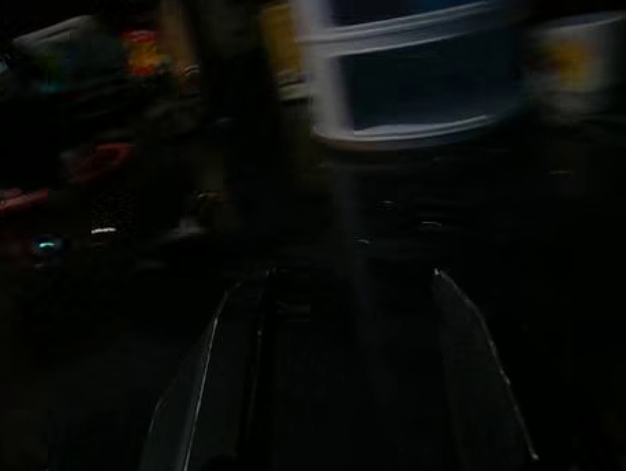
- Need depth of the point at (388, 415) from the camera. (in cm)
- Depth: 21.8 cm.
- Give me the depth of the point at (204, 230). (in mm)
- 419 mm or so.
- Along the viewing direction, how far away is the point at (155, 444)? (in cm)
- I'd estimate 7.1 cm.
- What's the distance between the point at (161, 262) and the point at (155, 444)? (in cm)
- Somewhere around 32.6 cm.
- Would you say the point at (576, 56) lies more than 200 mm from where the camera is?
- Yes
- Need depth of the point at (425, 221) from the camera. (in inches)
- Approximately 14.1 in.
